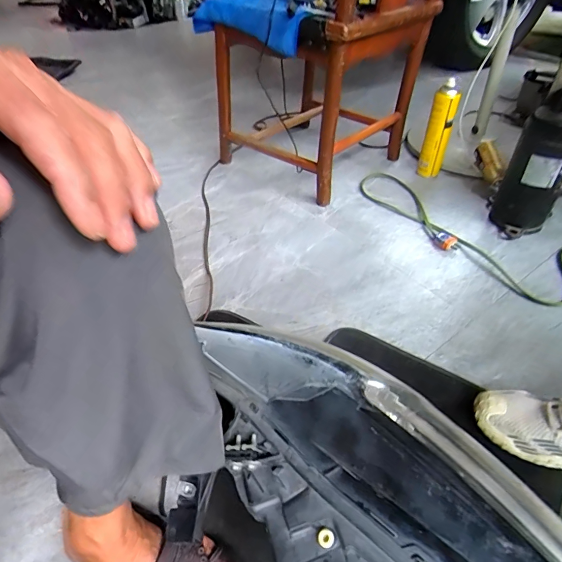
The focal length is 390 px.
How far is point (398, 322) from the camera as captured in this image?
75.3cm

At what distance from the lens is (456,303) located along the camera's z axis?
0.78m

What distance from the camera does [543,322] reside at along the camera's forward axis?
73.8 centimetres

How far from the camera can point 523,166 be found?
855 millimetres

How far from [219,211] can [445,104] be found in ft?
2.13

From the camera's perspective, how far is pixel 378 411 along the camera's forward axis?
396 mm

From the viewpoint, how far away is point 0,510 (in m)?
0.53

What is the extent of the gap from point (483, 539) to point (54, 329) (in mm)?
366

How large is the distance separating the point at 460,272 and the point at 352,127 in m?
0.62

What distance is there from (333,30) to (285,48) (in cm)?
12.5

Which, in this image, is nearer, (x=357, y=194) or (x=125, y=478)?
(x=125, y=478)

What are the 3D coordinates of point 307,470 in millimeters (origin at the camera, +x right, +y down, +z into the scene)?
(25, 181, 372)

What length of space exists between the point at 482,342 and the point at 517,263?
0.884 feet

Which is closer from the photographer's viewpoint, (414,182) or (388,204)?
(388,204)

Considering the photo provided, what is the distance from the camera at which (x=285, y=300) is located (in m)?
0.81

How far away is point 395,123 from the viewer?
1146mm

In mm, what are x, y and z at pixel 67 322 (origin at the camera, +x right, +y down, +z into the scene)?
(-120, 23, 219)

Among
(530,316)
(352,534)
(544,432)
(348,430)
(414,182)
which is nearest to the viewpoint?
(352,534)

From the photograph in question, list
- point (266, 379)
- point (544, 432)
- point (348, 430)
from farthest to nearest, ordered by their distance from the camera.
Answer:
point (544, 432) > point (266, 379) > point (348, 430)

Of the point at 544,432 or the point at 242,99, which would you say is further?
the point at 242,99

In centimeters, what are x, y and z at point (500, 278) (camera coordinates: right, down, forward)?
(46.5, -0.5, 82.7)

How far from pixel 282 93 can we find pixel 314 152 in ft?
0.76

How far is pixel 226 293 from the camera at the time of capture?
82.3 centimetres
